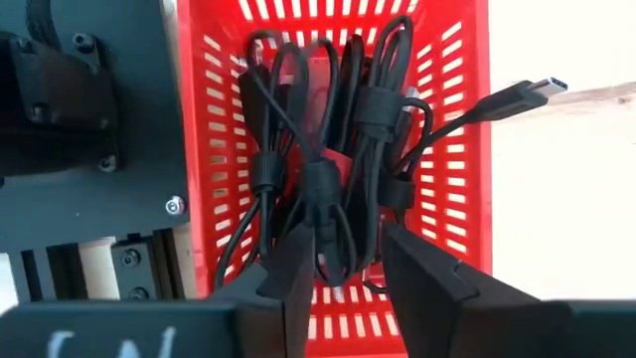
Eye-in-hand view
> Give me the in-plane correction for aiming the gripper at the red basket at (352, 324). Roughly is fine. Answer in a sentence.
0.00 m right and 0.05 m down should do it.
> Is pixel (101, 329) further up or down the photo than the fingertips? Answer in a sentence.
Pixel (101, 329) is further down in the photo.
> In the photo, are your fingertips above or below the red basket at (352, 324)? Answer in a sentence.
In the photo, the fingertips are above the red basket at (352, 324).
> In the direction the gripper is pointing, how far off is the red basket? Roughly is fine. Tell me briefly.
0.02 m along the approach axis.
